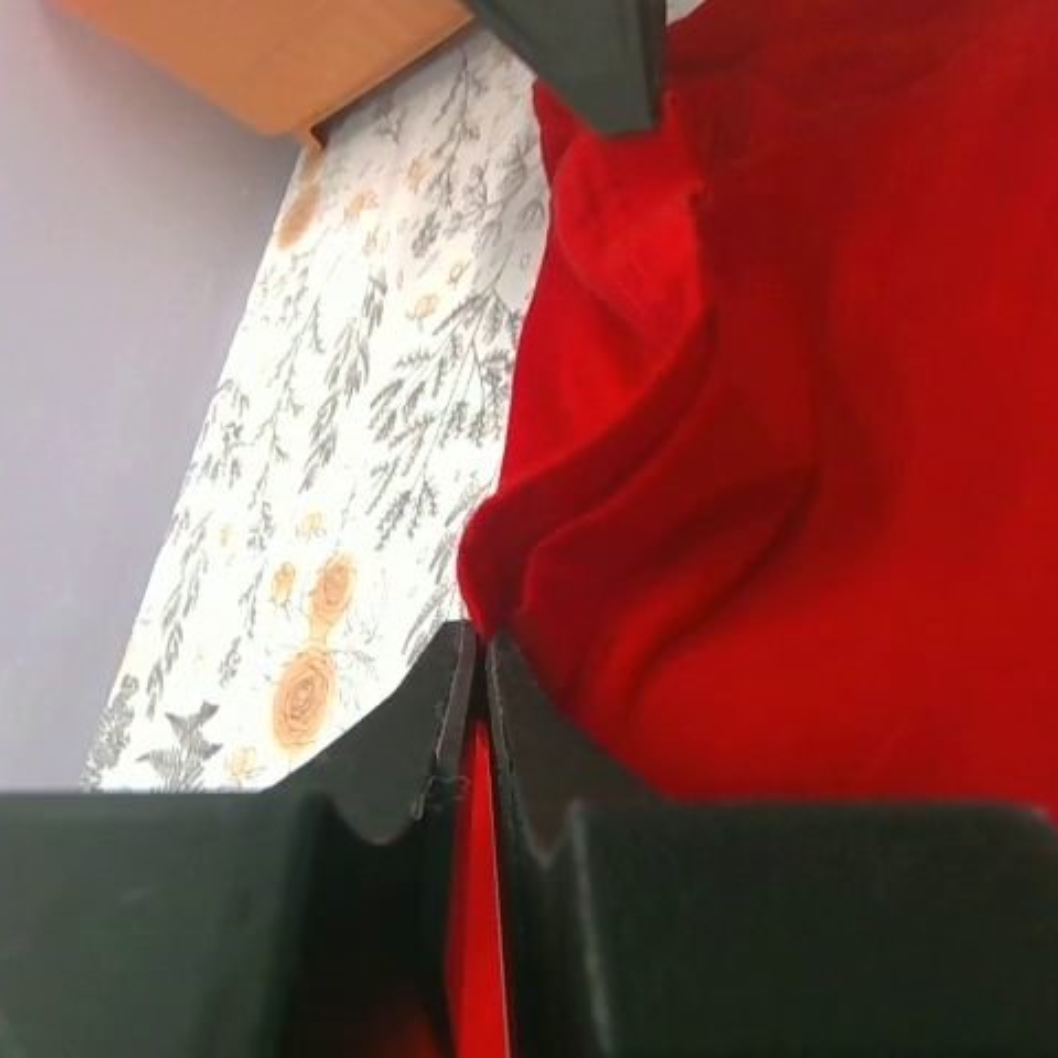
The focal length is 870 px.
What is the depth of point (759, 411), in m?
0.176
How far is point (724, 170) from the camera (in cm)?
22.2
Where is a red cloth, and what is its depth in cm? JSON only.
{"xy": [843, 523], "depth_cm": 17.1}
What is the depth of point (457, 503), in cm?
28.9
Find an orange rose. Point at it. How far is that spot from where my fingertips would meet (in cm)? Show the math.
Where the fingertips would meet: pixel (477, 641), depth ≈ 14.9 cm
Orange rose: pixel (305, 695), depth ≈ 31.6 cm
Forward = object depth - fingertip depth = 31.6 - 14.9 = 16.7 cm
Right of the fingertips ≈ -6.4 cm
Down from the fingertips ≈ 4.0 cm
Total distance = sqrt(forward^2 + right^2 + down^2) = sqrt(16.7^2 + (-6.4)^2 + 4.0^2) = 18.3 cm
